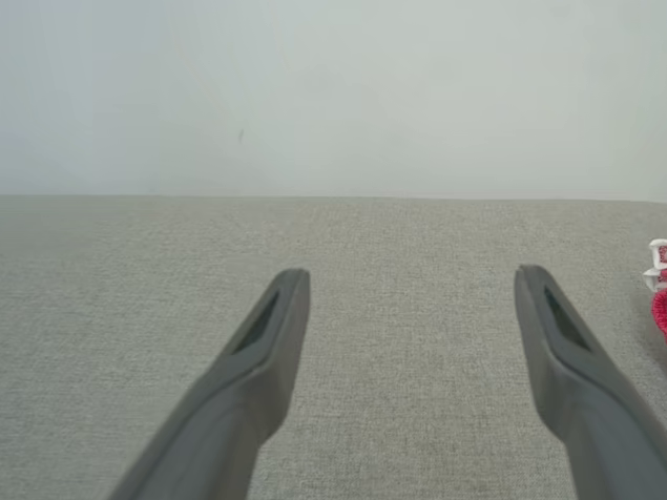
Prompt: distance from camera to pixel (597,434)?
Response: Somewhere near 0.067m.

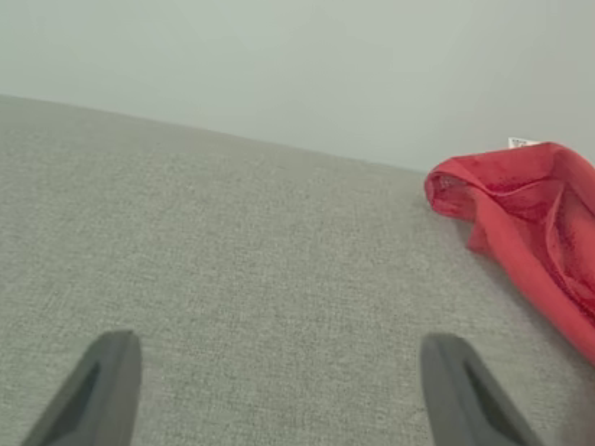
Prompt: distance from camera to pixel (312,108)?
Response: Somewhere near 0.637m.

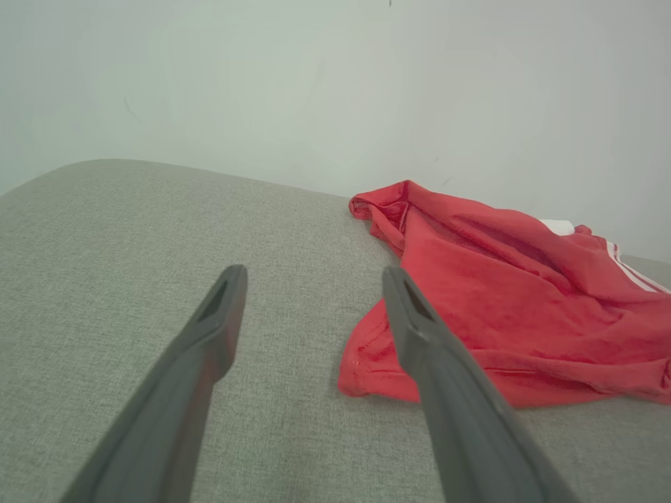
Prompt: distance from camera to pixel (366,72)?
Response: Somewhere near 0.566m.

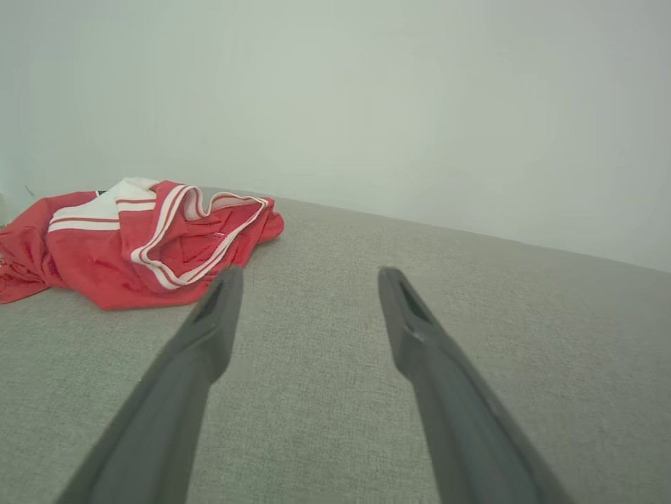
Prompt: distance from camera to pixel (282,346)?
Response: Somewhere near 0.255m.

